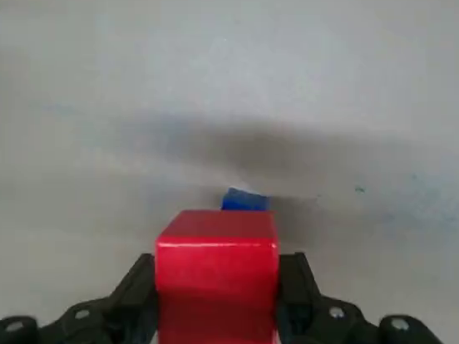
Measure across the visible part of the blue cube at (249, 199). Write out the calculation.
Physical size ≈ 3.4 cm
Edge pixels: (223, 199), (268, 199)
Apparent size = 268 - 223 = 45 px
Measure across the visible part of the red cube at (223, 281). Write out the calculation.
Physical size ≈ 4.5 cm
Edge pixels: (155, 280), (276, 282)
Apparent size = √((276 - 155)² + (282 - 280)²) = 121 px
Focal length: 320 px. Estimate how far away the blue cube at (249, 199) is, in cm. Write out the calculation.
Distance = focal length × physical size / apparent size = 320 × 3.4 / 45 = 24.2 cm
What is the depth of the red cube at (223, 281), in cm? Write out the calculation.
Distance = focal length × physical size / apparent size = 320 × 4.5 / 121 = 11.9 cm
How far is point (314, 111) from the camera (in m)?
0.23
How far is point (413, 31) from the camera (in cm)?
22.3
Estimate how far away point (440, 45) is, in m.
0.22
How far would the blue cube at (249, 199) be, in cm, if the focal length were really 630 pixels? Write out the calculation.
Distance = focal length × physical size / apparent size = 630 × 3.4 / 45 = 47.6 cm
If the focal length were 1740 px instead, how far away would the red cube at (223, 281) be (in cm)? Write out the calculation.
Distance = focal length × physical size / apparent size = 1740 × 4.5 / 121 = 64.7 cm
